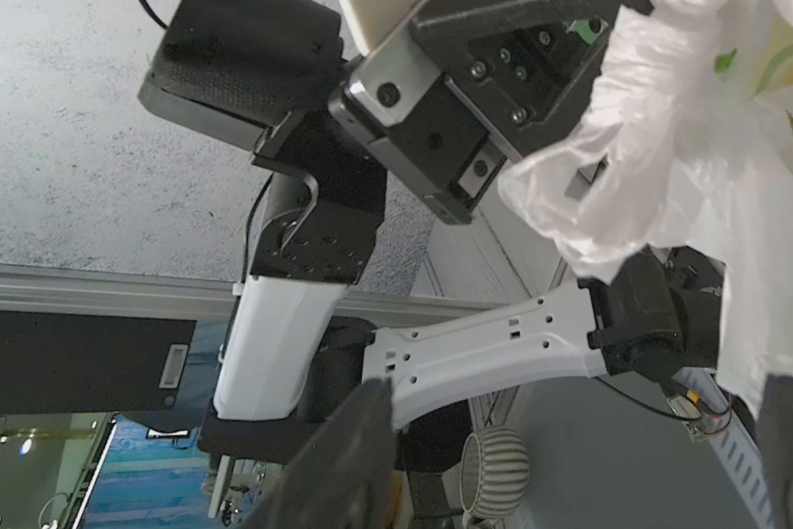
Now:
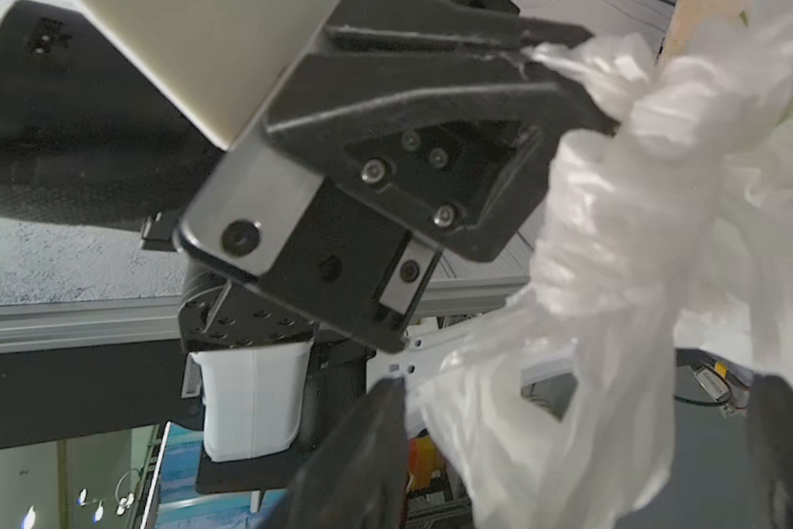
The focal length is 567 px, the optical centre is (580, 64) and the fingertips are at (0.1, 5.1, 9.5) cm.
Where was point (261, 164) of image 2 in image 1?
[405, 52]
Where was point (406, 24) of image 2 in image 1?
out of view
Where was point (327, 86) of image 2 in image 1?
out of view
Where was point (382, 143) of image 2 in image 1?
[493, 43]
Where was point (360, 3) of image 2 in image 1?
out of view
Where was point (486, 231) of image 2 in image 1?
[549, 127]
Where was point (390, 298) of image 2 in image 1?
[465, 182]
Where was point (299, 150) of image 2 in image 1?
[429, 48]
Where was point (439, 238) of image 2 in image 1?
[511, 135]
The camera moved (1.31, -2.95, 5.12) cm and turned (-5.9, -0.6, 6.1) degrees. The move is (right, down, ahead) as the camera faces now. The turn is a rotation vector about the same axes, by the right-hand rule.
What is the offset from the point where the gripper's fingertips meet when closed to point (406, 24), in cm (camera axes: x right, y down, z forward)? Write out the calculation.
Same point in image 1: out of view, so can't triangulate
Estimated depth ≈ 13.1 cm
Right of the camera = (x - centre x) * depth / focal length = (406 - 580) * 13.1 / 567 = -4.0 cm
Down from the camera = (y - centre y) * depth / focal length = (24 - 64) * 13.1 / 567 = -0.9 cm
Offset = (right, down, depth) - fingertips = (-4.0, -0.9, 13.1) - (0.1, 5.1, 9.5) = (-4.1, -6.0, 3.6) cm
Would the fingertips close on that exact spot? no
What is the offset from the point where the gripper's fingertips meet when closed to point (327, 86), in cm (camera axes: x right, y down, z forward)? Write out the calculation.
Same point in image 1: out of view, so can't triangulate
Estimated depth ≈ 12.0 cm
Right of the camera = (x - centre x) * depth / focal length = (327 - 580) * 12.0 / 567 = -5.4 cm
Down from the camera = (y - centre y) * depth / focal length = (86 - 64) * 12.0 / 567 = 0.5 cm
Offset = (right, down, depth) - fingertips = (-5.4, 0.5, 12.0) - (0.1, 5.1, 9.5) = (-5.5, -4.6, 2.5) cm
Would the fingertips close on that exact spot? no
